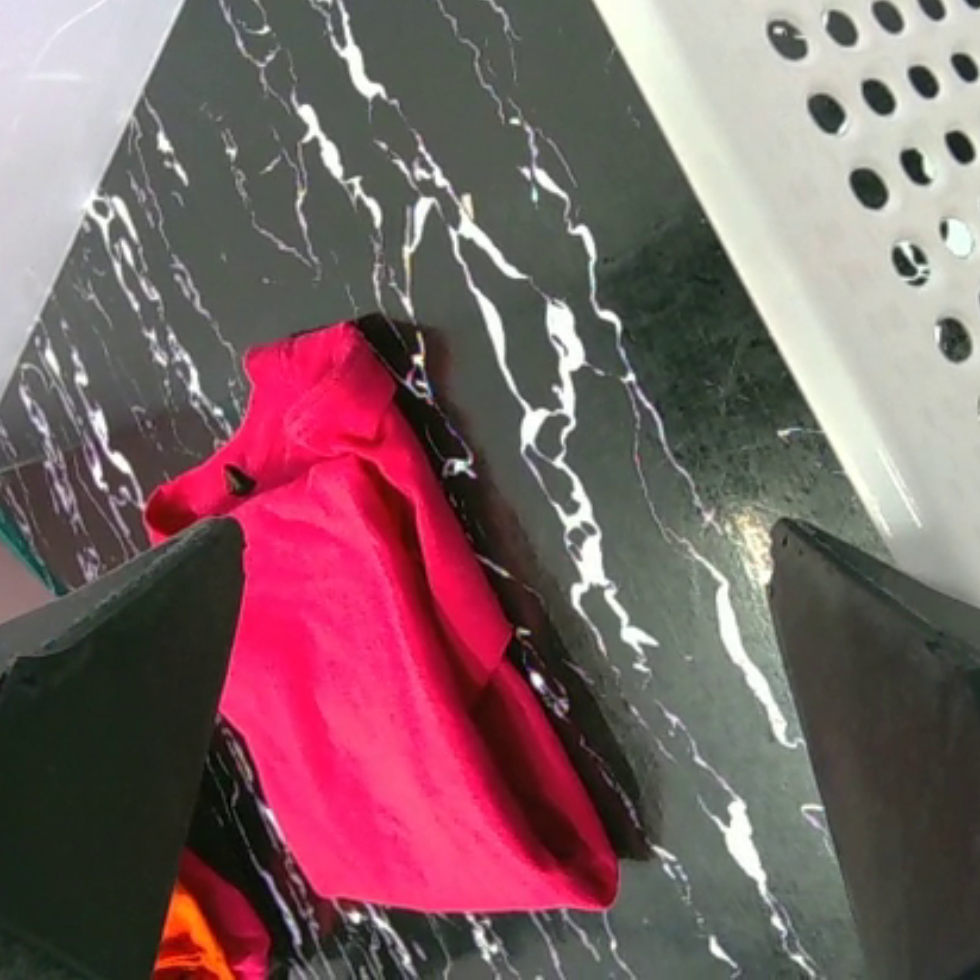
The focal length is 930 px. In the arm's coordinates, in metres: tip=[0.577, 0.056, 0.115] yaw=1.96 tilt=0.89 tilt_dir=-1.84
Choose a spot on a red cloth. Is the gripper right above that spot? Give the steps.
Red cloth: at (424, 788)
Spot straight below the gripper: (809, 386)
Offset right in the picture ≈ -0.110 m
Offset up in the picture ≈ -0.169 m
Picture right, in the arm's axes = (cos(yaw), sin(yaw)) = (cos(1.96), sin(1.96)) = (-0.379, 0.925)
Picture up, in the arm's axes = (-sin(yaw), cos(yaw)) = (-0.925, -0.379)
Move = offset right · picture right + offset up · picture up = -0.110 · (-0.379, 0.925) + (-0.169) · (-0.925, -0.379) = (0.198, -0.038) m
New position = tip + move = (0.577, 0.056) + (0.198, -0.038) = (0.775, 0.018) m
Length of the move = √(0.198² + (-0.038)²) = 0.202 m
Lined up (within 0.02 m)? 0.202 ≥ 0.02, so no
